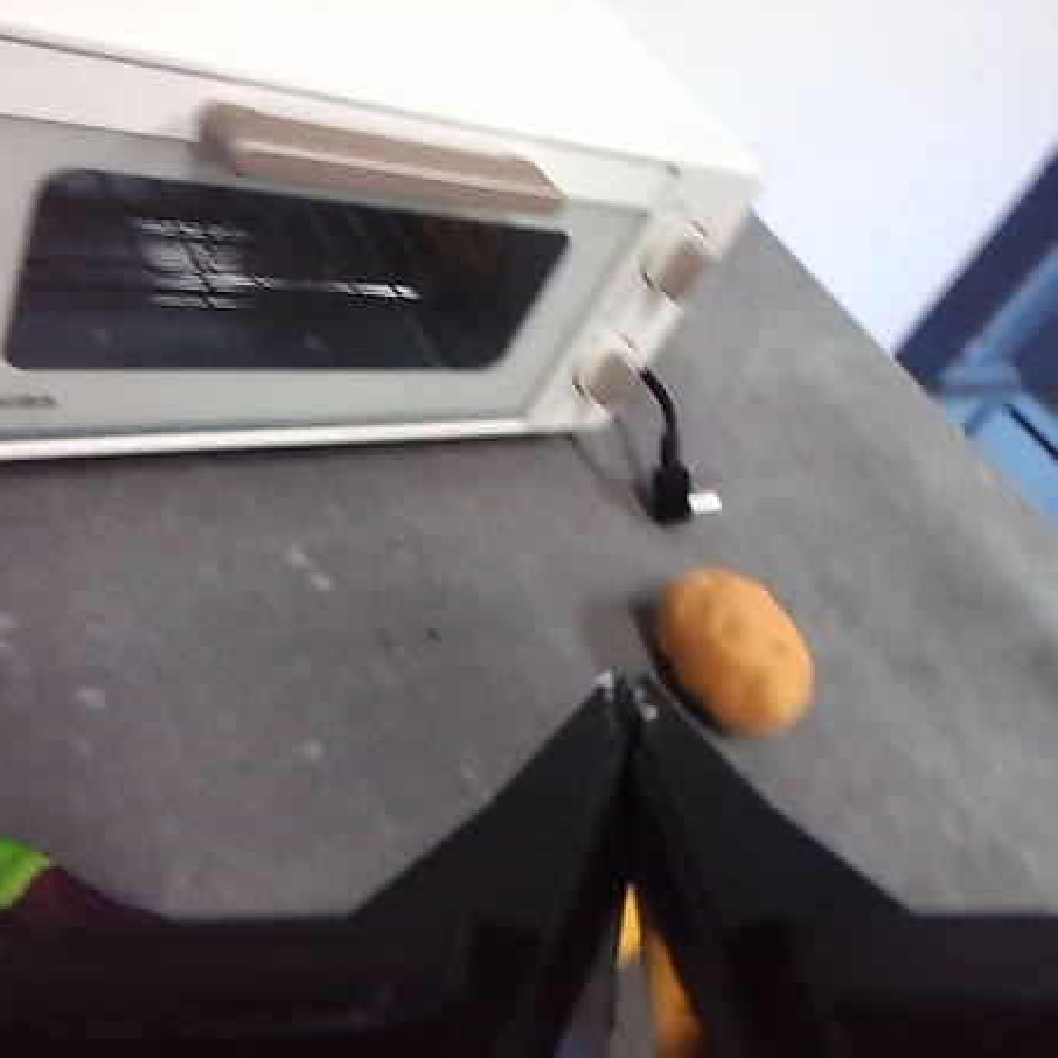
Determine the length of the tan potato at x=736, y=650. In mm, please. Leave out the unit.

90

